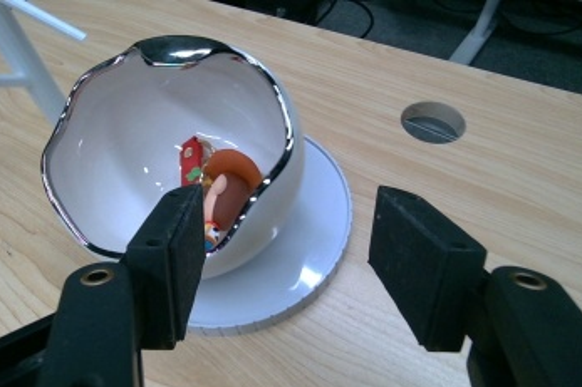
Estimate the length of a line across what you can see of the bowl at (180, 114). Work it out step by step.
True span ≈ 13.5 cm
Edges: (53, 130), (301, 175)
Span in pixels = √((301 - 53)² + (175 - 130)²) = 252 px
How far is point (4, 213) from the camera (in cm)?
28.3
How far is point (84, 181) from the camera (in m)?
0.209
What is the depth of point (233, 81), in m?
0.203
